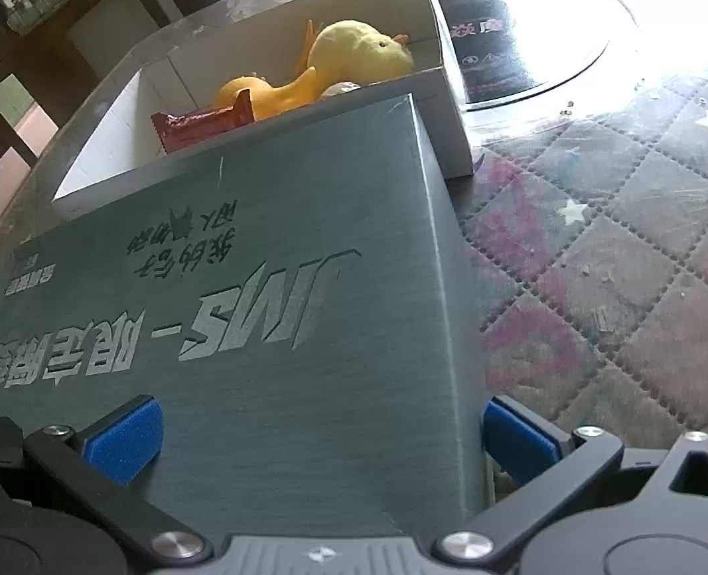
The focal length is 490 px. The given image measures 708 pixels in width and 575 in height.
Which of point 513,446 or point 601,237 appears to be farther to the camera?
point 601,237

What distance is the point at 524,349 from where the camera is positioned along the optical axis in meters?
0.194

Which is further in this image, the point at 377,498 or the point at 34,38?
the point at 34,38

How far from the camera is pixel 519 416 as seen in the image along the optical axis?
0.363ft

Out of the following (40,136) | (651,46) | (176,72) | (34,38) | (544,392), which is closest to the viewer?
(544,392)

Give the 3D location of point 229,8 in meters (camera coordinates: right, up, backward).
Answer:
(-0.180, 0.418, -0.638)

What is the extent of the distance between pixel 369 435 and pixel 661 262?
0.161 meters

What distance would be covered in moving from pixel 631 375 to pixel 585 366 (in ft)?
0.064

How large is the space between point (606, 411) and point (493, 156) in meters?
0.157

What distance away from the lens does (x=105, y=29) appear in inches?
84.20

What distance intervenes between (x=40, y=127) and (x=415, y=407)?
3.811 meters

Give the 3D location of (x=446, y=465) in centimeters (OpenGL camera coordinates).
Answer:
(2.0, -3.8, -10.1)

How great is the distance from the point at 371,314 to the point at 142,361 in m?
0.079

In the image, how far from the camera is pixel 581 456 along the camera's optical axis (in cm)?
8.1

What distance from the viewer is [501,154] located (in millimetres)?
264

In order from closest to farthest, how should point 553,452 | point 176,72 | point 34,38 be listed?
1. point 553,452
2. point 176,72
3. point 34,38

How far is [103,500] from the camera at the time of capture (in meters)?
0.063

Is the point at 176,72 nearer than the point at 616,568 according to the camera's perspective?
No

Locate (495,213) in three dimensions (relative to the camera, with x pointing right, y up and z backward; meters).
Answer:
(0.072, 0.037, -0.242)

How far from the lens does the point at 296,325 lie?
14.0 cm

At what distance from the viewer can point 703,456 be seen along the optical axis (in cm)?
7.2

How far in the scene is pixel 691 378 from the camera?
0.516ft

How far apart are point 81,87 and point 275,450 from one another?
2.671 meters
